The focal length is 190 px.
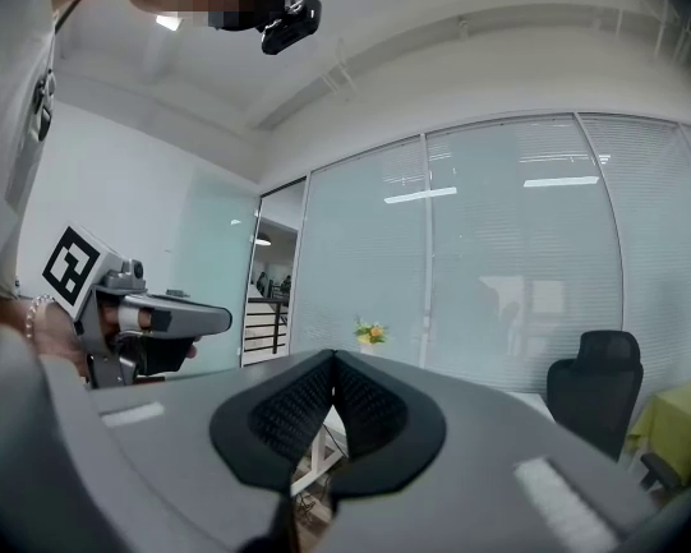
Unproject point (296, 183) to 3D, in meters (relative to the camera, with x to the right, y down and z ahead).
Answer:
(-0.542, -1.045, 1.967)

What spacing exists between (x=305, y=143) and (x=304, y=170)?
43.6cm

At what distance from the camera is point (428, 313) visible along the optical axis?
1.040 metres

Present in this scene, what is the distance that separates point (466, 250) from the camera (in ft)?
3.136

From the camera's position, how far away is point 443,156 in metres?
1.052

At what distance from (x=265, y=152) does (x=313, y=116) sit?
927 millimetres

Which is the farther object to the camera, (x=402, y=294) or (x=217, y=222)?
(x=217, y=222)

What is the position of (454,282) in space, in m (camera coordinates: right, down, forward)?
(0.587, 0.043, 0.981)

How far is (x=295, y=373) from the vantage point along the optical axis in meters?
0.085

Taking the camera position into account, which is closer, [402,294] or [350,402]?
[350,402]

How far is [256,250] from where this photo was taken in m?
2.434

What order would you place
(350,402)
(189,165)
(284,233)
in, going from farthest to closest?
(284,233) → (189,165) → (350,402)

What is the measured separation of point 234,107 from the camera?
1.835 metres

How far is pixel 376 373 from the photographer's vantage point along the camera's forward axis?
8.8 centimetres

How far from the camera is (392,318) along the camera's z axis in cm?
115.7

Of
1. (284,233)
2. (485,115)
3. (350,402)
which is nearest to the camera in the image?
(350,402)

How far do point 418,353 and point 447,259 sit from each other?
1.790ft

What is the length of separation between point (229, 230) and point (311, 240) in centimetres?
119.1

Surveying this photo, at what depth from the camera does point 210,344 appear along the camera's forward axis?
74.29 inches

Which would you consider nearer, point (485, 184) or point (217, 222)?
point (485, 184)

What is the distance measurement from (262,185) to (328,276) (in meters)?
1.823

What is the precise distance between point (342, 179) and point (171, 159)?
6.209ft

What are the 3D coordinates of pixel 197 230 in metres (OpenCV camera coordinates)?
(-1.616, -0.471, 1.727)
